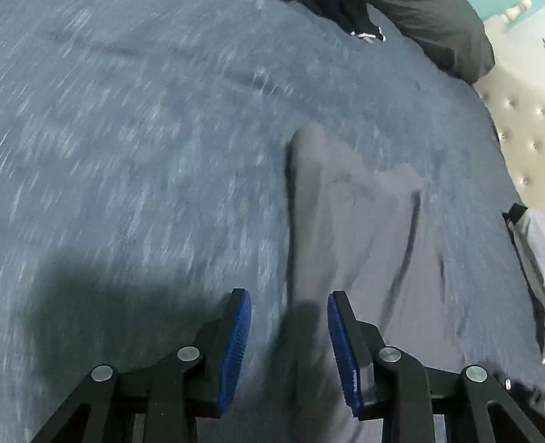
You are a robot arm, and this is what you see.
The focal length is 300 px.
[request] From the camera, how far is the gray garment near (363, 237)?
[reply] I'd estimate 20.4 centimeters.
[request] I want to know how far the dark gray pillow near (425, 17) is from the camera.
[reply] Maybe 61.3 centimeters.
[request] What's the distance from my viewpoint to the blue bedspread near (95, 132)?
[reply] The depth is 11.8 centimeters.
[request] What is the direct line distance between the surface at (337, 378) and the dark gray pillow near (425, 17)?
[reply] approx 91.7 centimeters
[request] Give an estimate of the distance between the gray garment near (363, 237) and the blue bedspread near (95, 132).
[reply] Around 18.1 centimeters, point to point.
[request] Is it the case that the surface at (337, 378) is closer to the camera than the surface at (392, 166)? (Y/N)
[reply] Y
[request] Distance, the surface at (392, 166) to the surface at (440, 169)?
[reply] Somewhere around 15.4 centimeters.
